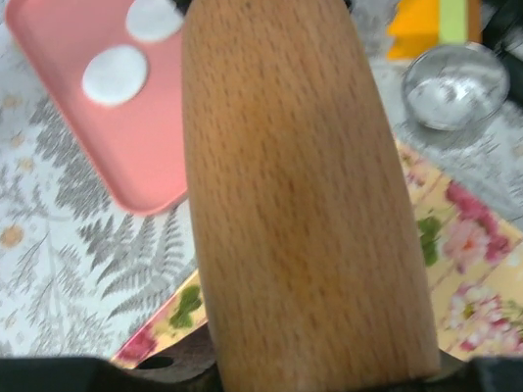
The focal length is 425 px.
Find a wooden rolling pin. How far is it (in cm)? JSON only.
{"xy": [303, 187], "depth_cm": 6.8}
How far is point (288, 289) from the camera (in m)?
0.065
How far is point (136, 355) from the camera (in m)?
0.306
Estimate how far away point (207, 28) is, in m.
0.080
